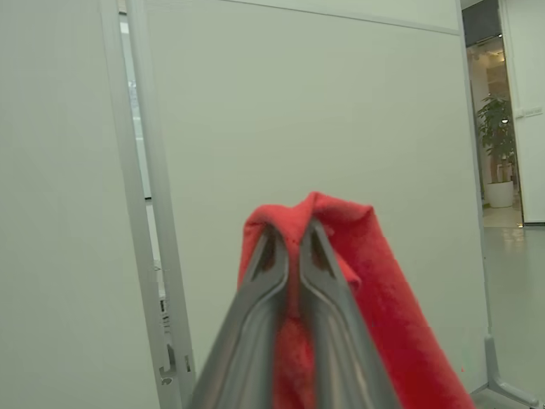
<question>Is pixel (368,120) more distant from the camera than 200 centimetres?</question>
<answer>No.</answer>
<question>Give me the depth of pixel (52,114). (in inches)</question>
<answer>Its depth is about 22.5 inches.</answer>
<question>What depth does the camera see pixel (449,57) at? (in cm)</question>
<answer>Close to 95.8 centimetres.</answer>
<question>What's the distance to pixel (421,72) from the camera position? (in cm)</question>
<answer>That's 91.0 centimetres.</answer>
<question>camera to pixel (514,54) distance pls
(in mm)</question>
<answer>Roughly 3555 millimetres from the viewpoint.</answer>
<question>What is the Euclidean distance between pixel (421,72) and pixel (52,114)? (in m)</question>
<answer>Looks like 0.859 metres.</answer>
